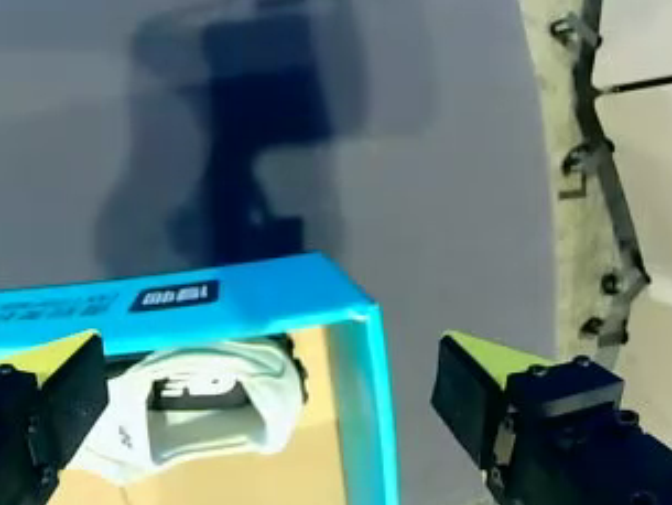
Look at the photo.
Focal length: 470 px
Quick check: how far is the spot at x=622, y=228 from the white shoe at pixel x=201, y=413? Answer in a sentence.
The distance separating the spot at x=622, y=228 and the white shoe at pixel x=201, y=413 is roughly 1.559 metres.
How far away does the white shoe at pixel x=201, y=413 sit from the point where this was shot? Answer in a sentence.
The depth at the white shoe at pixel x=201, y=413 is 0.325 metres.
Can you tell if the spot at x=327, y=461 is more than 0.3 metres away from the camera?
yep
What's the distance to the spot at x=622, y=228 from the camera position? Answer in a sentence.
Measured from the camera, the spot at x=622, y=228 is 1.416 metres away.
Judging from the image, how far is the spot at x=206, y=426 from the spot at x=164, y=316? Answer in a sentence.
The spot at x=164, y=316 lies at a distance from the spot at x=206, y=426 of about 0.103 metres.
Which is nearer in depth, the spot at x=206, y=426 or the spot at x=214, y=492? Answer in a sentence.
The nearer to the camera, of the spot at x=206, y=426 and the spot at x=214, y=492, is the spot at x=206, y=426.
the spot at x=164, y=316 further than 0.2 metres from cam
yep
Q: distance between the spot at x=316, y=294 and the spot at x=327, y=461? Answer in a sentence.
The actual distance between the spot at x=316, y=294 and the spot at x=327, y=461 is close to 0.227 metres.
